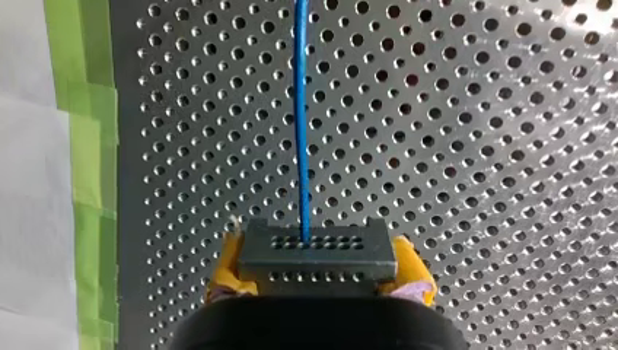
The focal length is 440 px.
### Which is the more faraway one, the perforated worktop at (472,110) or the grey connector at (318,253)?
The perforated worktop

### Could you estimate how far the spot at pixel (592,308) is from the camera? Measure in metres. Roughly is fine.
0.34 metres

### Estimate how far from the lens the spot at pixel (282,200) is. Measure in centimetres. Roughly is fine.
35 centimetres

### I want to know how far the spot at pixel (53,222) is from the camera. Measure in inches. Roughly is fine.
16 inches

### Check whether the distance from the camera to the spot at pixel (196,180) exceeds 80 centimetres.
No

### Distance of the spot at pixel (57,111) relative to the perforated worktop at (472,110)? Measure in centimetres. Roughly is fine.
31 centimetres

